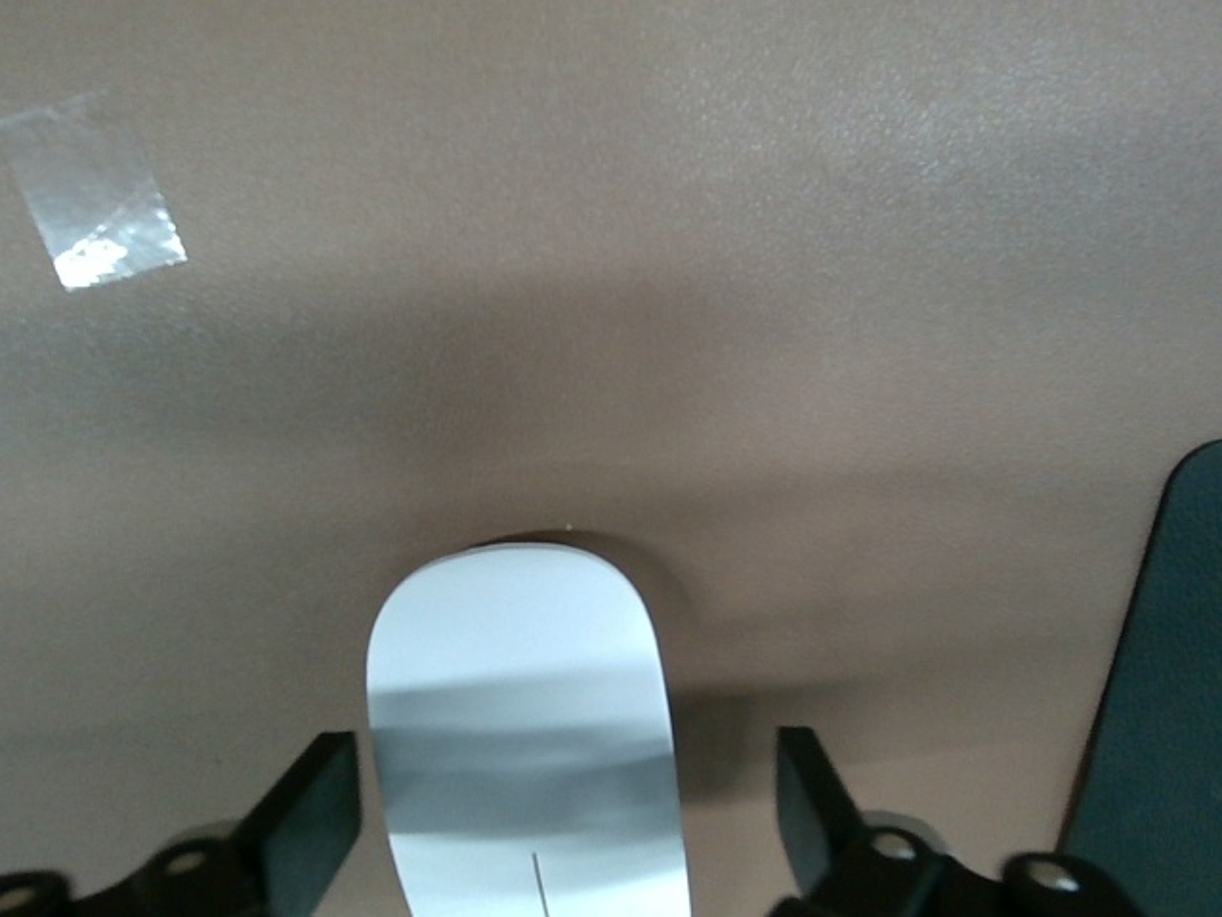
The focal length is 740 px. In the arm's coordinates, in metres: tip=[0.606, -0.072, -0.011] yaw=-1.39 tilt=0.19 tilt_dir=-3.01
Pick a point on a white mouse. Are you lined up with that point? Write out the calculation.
White mouse: pixel (527, 738)
Going straight down, the gripper lands at: (570, 746)
Gap right in the image ≈ -0.007 m
Gap up in the image ≈ 0.014 m
Image right, in the arm's axes = (cos(yaw), sin(yaw)) = (cos(-1.39), sin(-1.39)) = (0.180, -0.984)
Image up, in the arm's axes = (-sin(yaw), cos(yaw)) = (0.984, 0.180)
Move = gap right · image right + gap up · image up = -0.007 · (0.180, -0.984) + 0.014 · (0.984, 0.180) = (0.013, 0.009) m
Goal = tip + move = (0.606, -0.072) + (0.013, 0.009) = (0.619, -0.063) m
Length of the move = √(0.013² + 0.009²) = 0.016 m
Lined up (within 0.02 m)? 0.016 < 0.02, so yes
